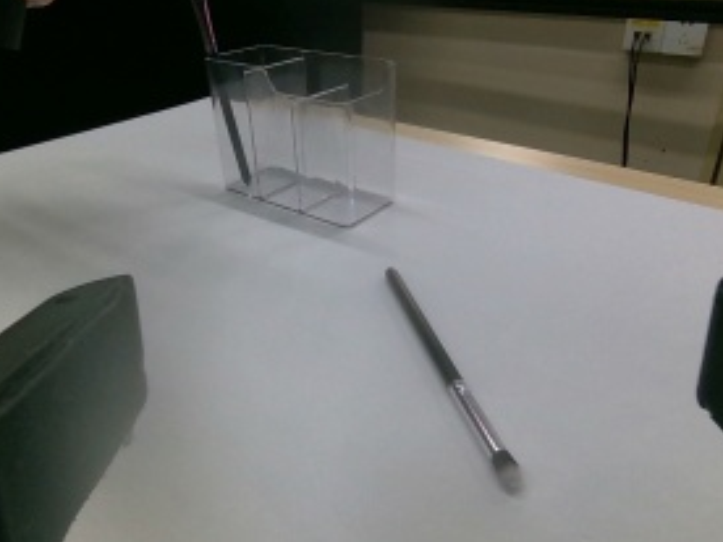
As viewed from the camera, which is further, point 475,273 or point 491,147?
point 491,147

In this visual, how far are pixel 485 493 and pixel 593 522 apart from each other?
36 mm

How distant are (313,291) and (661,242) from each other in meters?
0.219

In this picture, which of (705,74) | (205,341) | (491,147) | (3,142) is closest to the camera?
(205,341)

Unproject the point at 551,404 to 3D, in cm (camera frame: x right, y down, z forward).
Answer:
(7.9, 5.5, 23.6)

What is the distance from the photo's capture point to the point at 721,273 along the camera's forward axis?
318 millimetres

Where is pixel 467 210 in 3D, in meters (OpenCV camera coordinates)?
(0.075, -0.043, 0.401)

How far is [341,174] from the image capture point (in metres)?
0.363

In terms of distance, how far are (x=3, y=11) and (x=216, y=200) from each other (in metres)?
0.180

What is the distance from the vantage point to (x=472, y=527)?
19.0 cm

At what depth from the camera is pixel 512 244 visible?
0.356 m

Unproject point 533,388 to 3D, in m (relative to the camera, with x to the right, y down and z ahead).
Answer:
(0.074, 0.051, 0.245)

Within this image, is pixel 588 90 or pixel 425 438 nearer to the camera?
pixel 425 438

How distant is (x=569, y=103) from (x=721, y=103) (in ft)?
1.129

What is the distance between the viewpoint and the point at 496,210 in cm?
39.9

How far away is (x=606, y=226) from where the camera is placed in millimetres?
373

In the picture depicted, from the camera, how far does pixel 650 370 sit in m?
0.251

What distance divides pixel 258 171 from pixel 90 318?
1.140 ft

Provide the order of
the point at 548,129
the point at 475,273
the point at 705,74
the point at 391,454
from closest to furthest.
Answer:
the point at 391,454 < the point at 475,273 < the point at 705,74 < the point at 548,129

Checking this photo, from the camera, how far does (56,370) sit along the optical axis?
0.066 metres

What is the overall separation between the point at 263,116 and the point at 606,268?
0.781 ft

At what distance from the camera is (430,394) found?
0.804 ft

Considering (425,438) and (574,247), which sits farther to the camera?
(574,247)
